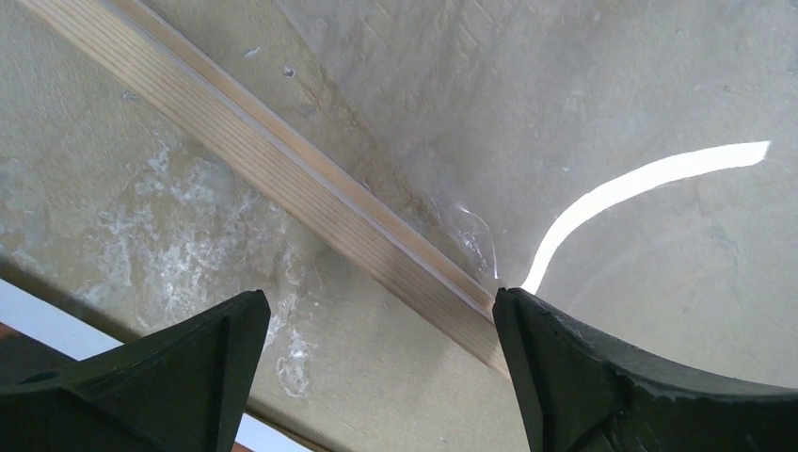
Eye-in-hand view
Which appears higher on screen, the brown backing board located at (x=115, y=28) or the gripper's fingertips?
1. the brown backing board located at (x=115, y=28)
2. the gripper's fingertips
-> 1
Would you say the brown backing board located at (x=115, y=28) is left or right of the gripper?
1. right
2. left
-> 2
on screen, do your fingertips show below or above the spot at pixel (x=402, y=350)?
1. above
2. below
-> 1
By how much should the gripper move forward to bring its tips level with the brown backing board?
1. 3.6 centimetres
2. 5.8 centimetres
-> 1
